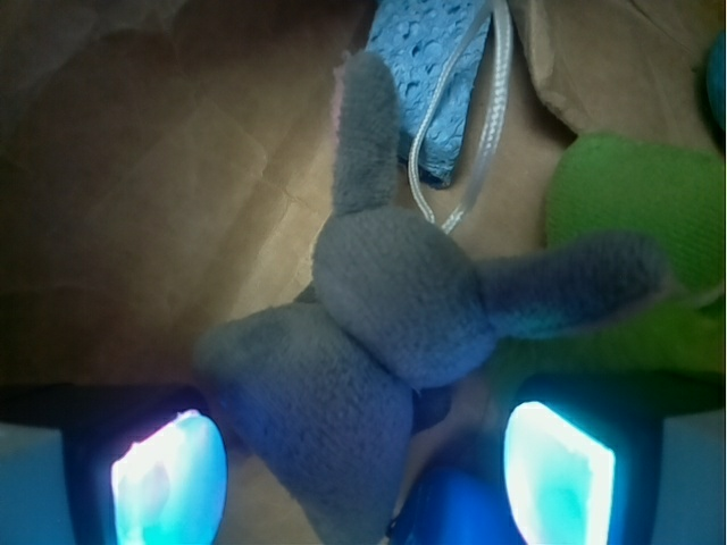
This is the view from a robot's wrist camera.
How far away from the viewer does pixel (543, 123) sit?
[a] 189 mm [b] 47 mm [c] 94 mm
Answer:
[c] 94 mm
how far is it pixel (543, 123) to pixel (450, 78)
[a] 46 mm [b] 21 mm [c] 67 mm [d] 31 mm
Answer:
[d] 31 mm
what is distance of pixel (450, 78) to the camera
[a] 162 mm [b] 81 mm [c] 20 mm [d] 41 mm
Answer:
[b] 81 mm
